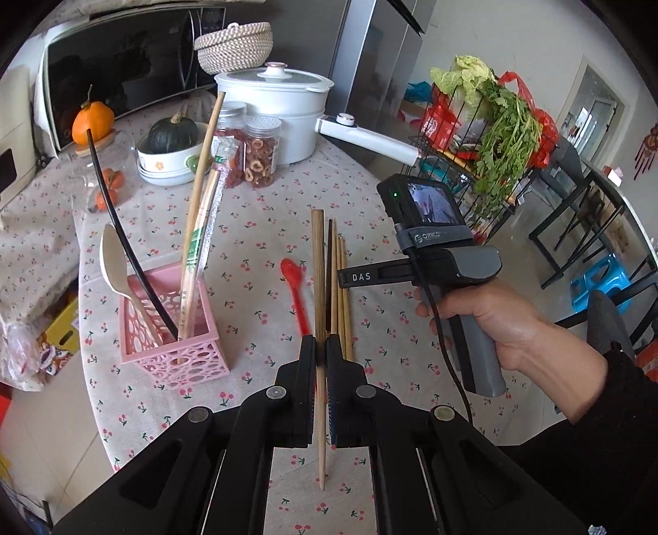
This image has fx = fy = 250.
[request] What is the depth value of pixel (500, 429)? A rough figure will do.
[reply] 23 centimeters
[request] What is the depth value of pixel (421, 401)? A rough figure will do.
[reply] 24 centimeters
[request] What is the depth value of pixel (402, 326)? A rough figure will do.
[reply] 31 centimeters
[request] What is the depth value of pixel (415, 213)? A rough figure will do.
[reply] 19 centimeters
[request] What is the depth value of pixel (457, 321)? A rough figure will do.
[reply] 19 centimeters
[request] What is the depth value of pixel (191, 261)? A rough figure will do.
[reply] 17 centimeters
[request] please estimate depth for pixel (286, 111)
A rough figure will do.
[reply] 36 centimeters
